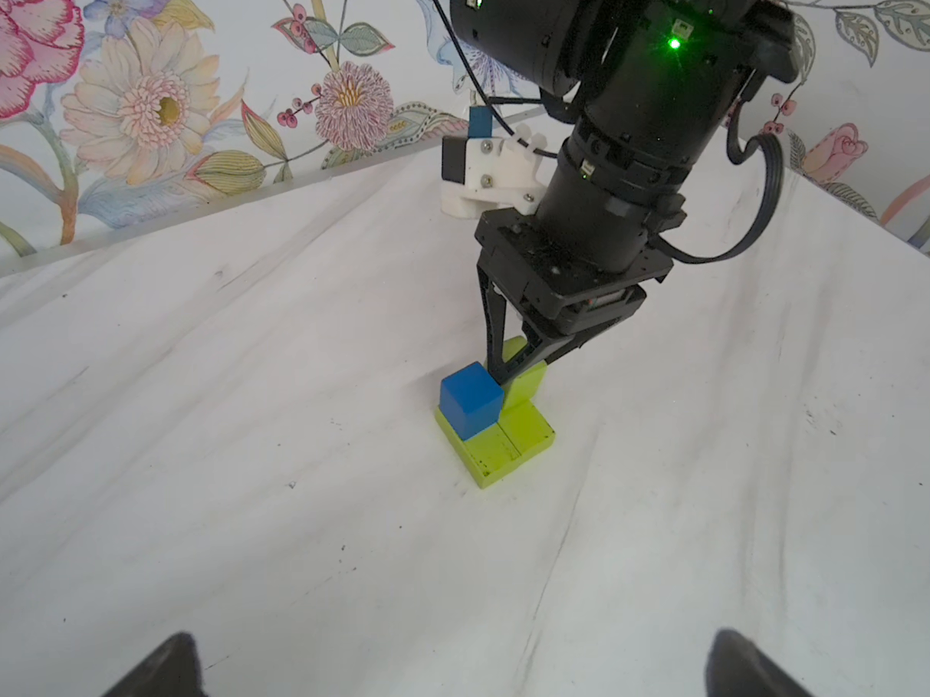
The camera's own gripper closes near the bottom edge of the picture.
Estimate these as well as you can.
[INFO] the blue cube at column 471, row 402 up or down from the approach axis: down
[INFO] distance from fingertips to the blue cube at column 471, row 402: 9.0 inches
